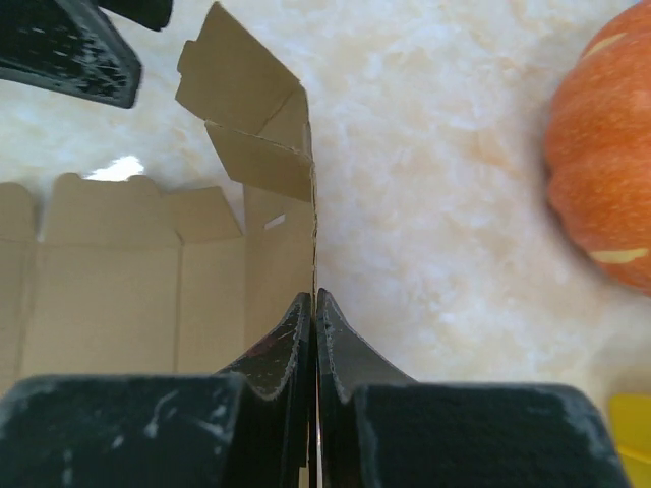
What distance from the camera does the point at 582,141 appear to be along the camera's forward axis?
26.5 centimetres

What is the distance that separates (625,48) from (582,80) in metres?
0.027

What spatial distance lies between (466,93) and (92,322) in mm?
334

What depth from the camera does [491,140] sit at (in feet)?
1.097

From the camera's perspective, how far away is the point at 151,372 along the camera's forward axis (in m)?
0.248

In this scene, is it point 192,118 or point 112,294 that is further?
point 192,118

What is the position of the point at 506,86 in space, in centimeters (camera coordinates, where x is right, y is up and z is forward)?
(15.9, 14.1, 34.8)

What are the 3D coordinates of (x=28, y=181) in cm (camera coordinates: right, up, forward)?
(-19.5, 4.3, 25.9)

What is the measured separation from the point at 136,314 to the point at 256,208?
0.334 feet

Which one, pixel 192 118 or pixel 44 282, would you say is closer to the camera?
pixel 44 282

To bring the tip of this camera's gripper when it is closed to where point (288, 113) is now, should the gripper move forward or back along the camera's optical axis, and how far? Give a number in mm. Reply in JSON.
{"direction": "forward", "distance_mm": 44}

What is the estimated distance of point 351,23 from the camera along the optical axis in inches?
12.95

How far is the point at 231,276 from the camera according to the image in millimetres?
268

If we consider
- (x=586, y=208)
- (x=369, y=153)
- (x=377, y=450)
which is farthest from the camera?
(x=369, y=153)

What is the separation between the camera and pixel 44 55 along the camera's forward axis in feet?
0.315

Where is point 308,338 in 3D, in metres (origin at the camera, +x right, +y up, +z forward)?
(-0.004, -0.023, 0.102)

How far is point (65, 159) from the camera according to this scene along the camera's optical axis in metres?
0.266

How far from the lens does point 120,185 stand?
0.265 m

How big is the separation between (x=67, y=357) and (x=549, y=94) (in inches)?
16.93

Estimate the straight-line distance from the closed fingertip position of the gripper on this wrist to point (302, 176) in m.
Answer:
0.056

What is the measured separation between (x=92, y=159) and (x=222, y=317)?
0.461 ft

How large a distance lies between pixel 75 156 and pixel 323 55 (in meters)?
0.199

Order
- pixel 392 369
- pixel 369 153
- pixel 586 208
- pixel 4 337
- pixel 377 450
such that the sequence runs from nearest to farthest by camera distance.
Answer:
pixel 377 450
pixel 392 369
pixel 4 337
pixel 586 208
pixel 369 153

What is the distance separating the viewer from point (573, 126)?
0.268m

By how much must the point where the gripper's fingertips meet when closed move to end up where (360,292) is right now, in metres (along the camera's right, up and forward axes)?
(0.029, -0.012, 0.139)

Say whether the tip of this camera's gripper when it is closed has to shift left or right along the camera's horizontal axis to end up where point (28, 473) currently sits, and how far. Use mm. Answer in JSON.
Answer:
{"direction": "left", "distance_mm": 18}

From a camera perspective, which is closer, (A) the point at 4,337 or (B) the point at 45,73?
(B) the point at 45,73
